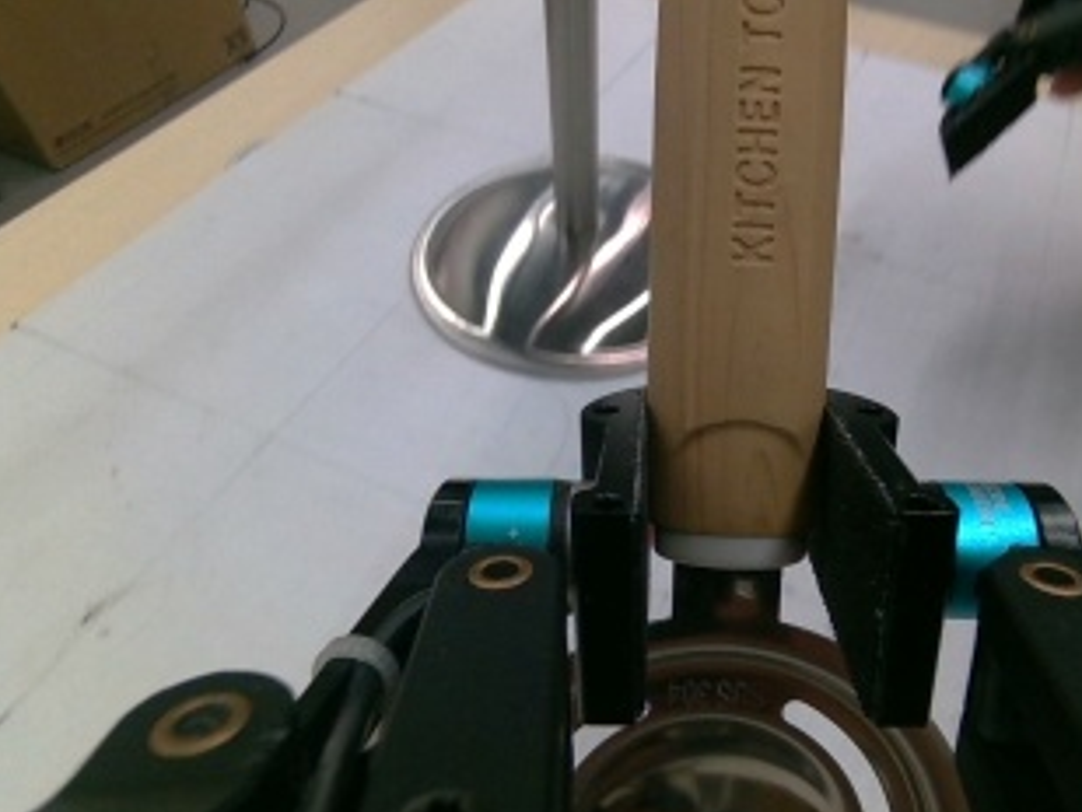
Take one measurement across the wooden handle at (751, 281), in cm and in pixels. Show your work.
Real size: about 2.0 cm
Endpoints: (651, 278), (833, 285)
Size in the image = sqrt((833 - 651)^2 + (285 - 278)^2) = 182 px
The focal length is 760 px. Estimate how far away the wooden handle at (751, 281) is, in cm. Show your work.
Distance = focal length * real size / size in the image = 760 * 2.0 / 182 = 8.4 cm
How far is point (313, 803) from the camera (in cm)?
5.3
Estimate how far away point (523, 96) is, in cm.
42.5
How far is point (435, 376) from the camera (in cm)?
30.1
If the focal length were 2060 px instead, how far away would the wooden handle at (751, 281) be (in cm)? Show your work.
Distance = focal length * real size / size in the image = 2060 * 2.0 / 182 = 22.6 cm
